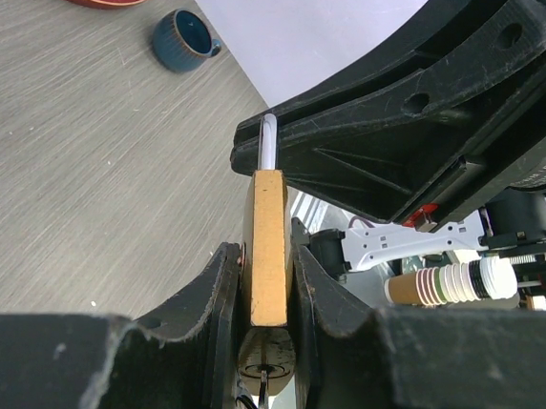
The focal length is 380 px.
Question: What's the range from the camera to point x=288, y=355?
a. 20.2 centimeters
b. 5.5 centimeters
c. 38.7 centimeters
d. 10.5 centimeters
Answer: d.

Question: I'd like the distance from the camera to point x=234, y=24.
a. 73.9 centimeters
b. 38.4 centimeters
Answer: a.

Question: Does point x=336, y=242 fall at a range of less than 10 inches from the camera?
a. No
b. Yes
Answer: a.

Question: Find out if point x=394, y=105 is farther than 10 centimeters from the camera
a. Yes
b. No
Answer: a.

